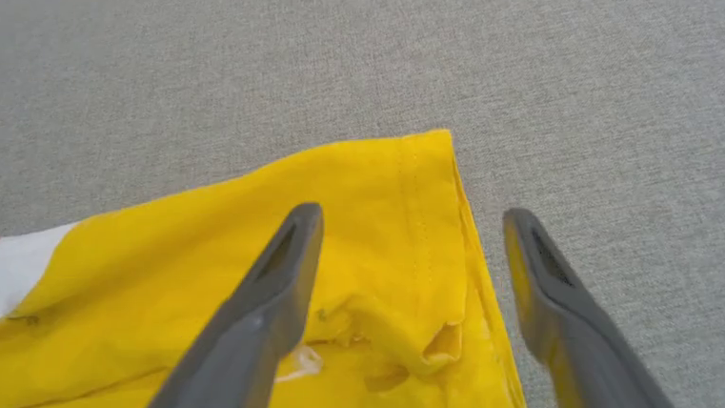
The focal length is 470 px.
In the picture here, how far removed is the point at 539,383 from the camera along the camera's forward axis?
141 millimetres

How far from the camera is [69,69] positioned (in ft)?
0.899

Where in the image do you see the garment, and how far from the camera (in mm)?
[167,338], 166 mm

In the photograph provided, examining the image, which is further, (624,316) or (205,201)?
(205,201)

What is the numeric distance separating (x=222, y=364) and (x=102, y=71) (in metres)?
0.247

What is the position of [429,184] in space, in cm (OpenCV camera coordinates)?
(2.3, -0.6, 15.8)

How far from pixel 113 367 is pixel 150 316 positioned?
20 mm

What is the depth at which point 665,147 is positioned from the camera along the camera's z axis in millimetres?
163

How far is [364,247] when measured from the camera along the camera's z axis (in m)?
0.158

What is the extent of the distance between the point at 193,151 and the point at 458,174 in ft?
0.400

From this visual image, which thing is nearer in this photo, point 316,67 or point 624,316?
point 624,316

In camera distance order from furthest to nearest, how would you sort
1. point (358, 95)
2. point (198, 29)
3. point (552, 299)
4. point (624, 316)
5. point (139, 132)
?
point (198, 29)
point (139, 132)
point (358, 95)
point (624, 316)
point (552, 299)

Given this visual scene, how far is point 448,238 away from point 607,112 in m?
0.084

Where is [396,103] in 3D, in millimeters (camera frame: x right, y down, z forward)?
(15, -43, 200)

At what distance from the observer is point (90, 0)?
31.9 centimetres

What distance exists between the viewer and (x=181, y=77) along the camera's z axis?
243 millimetres

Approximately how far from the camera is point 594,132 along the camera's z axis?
6.78 inches

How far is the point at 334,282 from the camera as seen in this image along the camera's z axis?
153mm
